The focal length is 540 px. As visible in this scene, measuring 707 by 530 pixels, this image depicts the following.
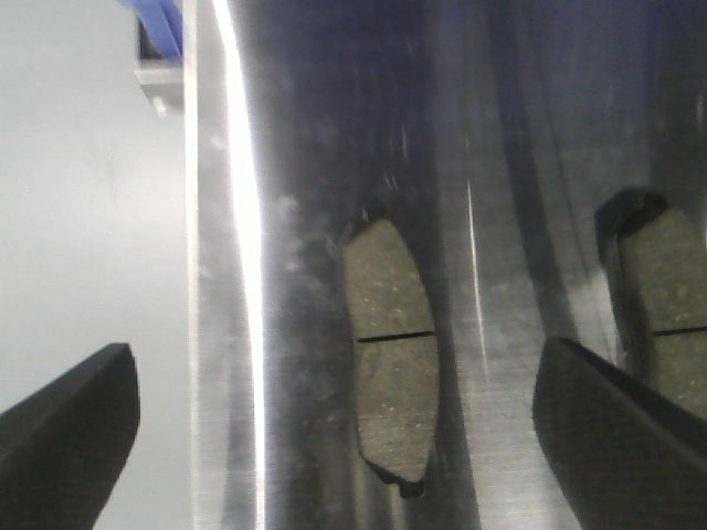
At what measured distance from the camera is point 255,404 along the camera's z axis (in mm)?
225

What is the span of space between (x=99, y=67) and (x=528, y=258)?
0.984m

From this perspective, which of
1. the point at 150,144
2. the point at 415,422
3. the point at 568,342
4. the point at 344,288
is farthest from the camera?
the point at 150,144

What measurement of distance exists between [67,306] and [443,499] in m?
0.891

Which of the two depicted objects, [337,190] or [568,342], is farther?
[337,190]

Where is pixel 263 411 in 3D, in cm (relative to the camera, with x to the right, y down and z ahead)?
(-3.1, 6.8, 22.4)

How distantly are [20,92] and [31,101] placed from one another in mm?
25

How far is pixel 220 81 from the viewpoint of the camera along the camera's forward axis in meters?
0.256

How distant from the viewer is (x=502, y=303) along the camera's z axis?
229 mm

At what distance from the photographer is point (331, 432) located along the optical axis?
0.222 m

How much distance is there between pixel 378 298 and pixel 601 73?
14.5 centimetres

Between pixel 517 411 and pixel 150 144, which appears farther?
pixel 150 144

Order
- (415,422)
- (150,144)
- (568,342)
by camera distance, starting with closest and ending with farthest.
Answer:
(568,342) < (415,422) < (150,144)

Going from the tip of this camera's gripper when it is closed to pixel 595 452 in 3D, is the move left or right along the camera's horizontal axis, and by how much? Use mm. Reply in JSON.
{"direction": "right", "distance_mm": 42}

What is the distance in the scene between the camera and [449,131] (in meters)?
0.247

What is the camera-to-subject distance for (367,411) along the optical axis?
0.705 ft

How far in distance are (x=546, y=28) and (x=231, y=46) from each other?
14.7cm

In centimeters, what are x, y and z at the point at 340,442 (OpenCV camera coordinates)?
(0.0, 8.0, 22.2)

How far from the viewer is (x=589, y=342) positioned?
0.225 m

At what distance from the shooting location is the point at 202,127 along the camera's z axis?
0.825 feet

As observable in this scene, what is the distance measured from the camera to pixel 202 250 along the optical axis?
0.240 m

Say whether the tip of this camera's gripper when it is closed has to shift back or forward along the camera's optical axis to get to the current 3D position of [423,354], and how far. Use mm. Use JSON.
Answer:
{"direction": "forward", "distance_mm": 97}

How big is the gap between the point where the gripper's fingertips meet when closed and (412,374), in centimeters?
10.2

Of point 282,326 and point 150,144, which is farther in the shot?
point 150,144

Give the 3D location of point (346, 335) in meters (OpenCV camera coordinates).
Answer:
(0.003, 0.038, 0.229)

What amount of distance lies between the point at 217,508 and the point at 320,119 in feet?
0.557

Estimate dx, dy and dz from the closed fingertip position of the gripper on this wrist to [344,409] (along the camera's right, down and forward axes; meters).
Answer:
(0.001, 0.037, 0.103)
